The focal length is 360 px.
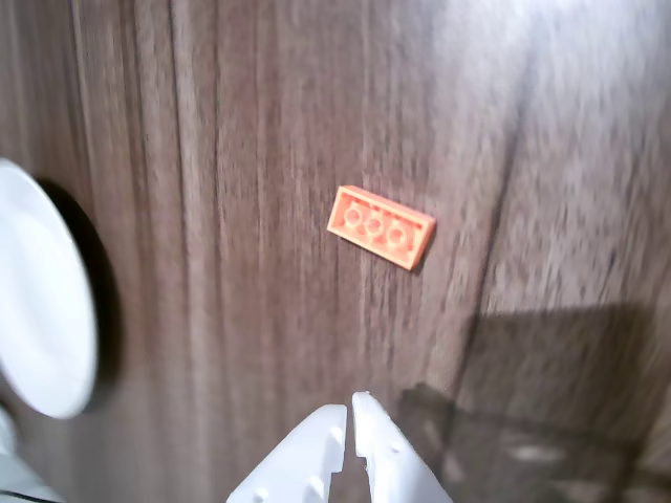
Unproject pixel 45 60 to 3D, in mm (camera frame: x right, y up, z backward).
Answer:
(-183, 150, -254)

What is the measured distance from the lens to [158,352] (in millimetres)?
245

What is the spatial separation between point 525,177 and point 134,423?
0.294 metres

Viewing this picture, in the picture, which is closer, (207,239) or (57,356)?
(207,239)

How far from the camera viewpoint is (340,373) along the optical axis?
16.6 cm

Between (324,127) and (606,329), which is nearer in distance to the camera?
(606,329)

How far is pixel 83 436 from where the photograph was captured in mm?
332

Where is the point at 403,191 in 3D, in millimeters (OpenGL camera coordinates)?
(36, 31, -134)

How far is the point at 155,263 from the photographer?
229 mm

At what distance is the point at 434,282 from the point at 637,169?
65 millimetres

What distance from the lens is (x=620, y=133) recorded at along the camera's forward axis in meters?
0.096

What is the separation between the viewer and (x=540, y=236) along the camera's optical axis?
0.113 m

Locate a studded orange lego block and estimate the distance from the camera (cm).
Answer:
(381, 226), 13.4 cm

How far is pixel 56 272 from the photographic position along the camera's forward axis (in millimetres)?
288

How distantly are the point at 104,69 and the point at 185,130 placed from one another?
0.259ft

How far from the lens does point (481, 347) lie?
13.0cm

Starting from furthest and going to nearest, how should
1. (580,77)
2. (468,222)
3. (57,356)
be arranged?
(57,356) → (468,222) → (580,77)

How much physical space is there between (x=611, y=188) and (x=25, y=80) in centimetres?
36.6
